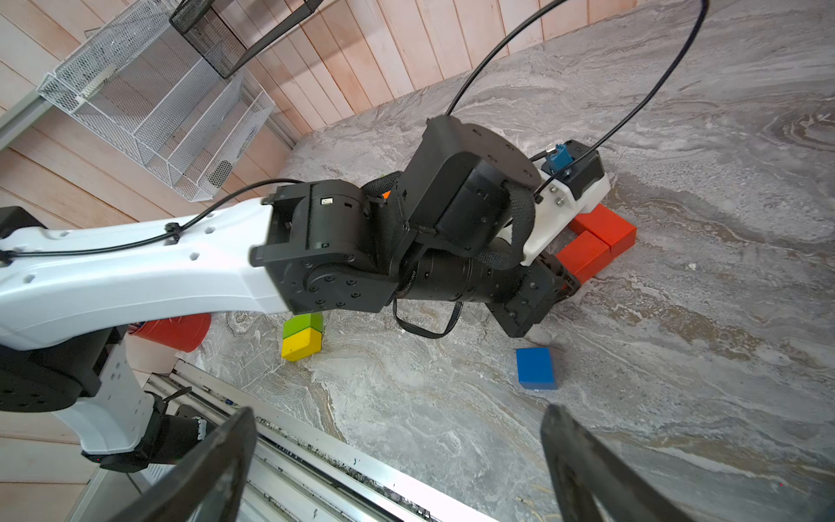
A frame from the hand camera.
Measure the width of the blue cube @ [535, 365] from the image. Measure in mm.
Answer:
Roughly 31 mm
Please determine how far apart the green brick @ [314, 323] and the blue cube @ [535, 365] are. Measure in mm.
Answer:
Roughly 329 mm
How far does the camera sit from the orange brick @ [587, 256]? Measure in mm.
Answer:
Roughly 303 mm
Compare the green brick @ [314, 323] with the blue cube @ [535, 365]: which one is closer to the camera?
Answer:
The blue cube
